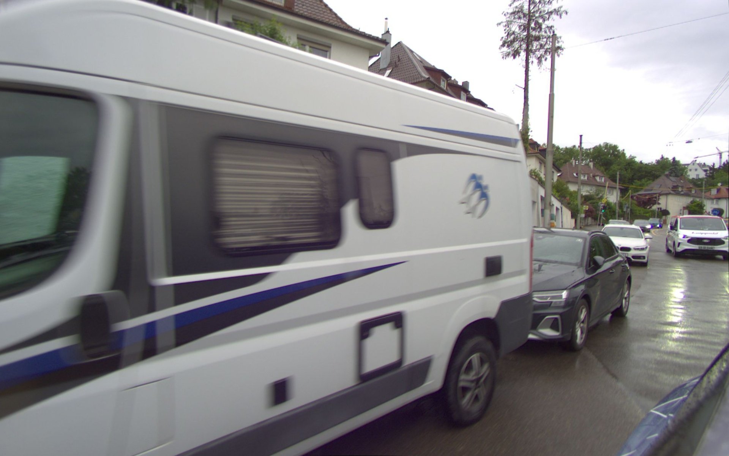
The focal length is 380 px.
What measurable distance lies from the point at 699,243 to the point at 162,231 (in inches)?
862

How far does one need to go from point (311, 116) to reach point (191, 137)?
563 millimetres

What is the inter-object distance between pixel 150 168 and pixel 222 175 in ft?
0.97

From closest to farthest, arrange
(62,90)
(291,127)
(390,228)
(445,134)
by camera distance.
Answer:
(62,90) < (291,127) < (390,228) < (445,134)

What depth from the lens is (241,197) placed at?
177 centimetres

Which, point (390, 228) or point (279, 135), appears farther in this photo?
point (390, 228)

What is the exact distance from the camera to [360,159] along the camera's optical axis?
2.34 metres

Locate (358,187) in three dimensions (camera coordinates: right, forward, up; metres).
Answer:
(0.00, 2.31, 0.22)

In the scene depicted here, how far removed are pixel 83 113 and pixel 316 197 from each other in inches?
40.6

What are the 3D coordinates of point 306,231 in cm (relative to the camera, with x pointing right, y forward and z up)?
(-28, 199, -4)

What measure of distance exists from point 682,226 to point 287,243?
72.3ft

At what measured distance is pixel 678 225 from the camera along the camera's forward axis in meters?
18.0

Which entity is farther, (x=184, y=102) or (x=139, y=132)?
(x=184, y=102)

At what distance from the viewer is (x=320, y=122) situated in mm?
1864

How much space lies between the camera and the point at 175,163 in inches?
59.4

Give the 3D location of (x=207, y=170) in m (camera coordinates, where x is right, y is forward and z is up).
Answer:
(-0.63, 1.58, 0.21)

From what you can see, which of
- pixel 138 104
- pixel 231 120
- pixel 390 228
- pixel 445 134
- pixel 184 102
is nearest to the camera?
pixel 138 104

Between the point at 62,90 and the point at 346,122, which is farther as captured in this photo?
the point at 346,122

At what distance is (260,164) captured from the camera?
1.91 meters

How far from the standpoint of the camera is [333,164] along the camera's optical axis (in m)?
2.09

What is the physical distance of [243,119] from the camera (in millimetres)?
1697

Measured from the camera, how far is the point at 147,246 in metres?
1.39

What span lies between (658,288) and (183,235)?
11.1 meters
